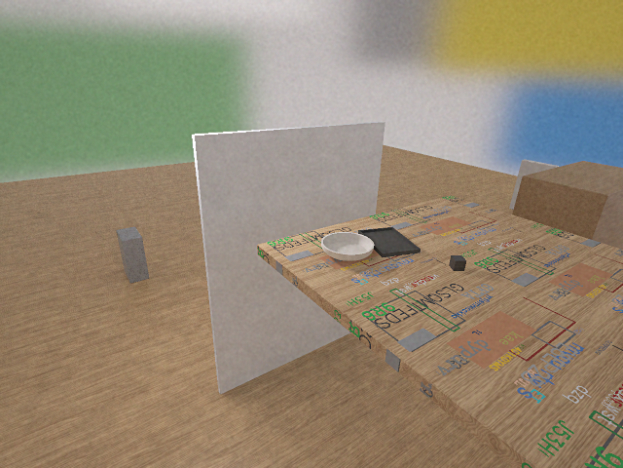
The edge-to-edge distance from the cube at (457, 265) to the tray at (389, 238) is 76 mm.
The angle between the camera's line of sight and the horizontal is 24 degrees.
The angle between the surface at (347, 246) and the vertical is 88 degrees.
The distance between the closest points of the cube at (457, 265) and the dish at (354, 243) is 168 mm.
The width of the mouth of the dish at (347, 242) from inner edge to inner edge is 113 mm.
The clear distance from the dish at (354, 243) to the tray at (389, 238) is 13 mm.
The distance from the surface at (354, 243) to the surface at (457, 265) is 236 mm.
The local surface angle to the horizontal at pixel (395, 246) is 4 degrees.
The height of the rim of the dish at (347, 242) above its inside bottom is 20 mm.
